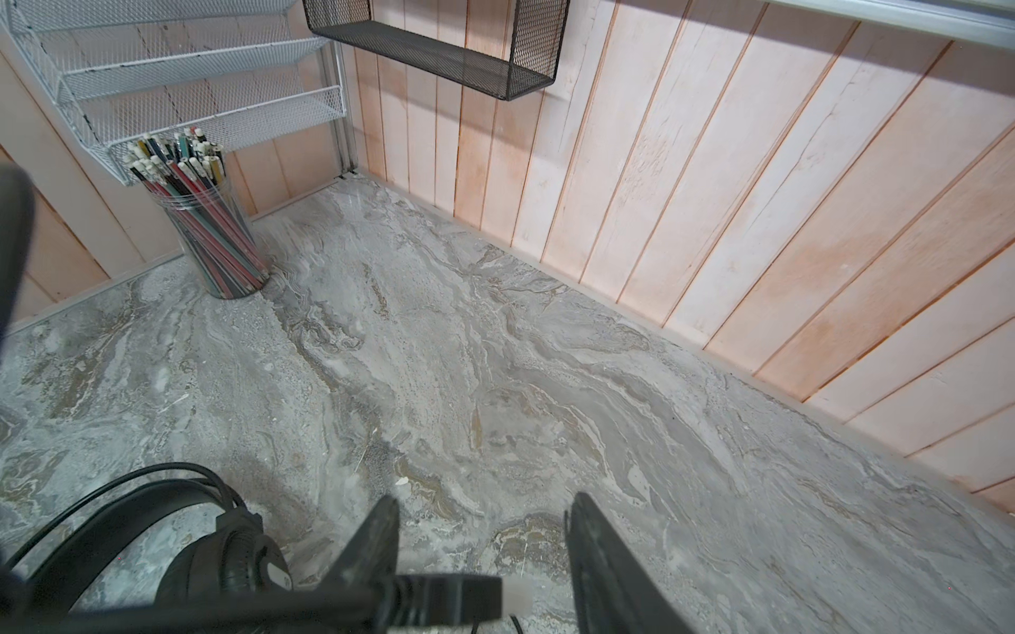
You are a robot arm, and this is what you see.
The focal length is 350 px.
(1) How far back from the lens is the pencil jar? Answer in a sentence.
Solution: The camera is separated from the pencil jar by 17in.
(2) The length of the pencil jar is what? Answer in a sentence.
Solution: The overall length of the pencil jar works out to 6in.
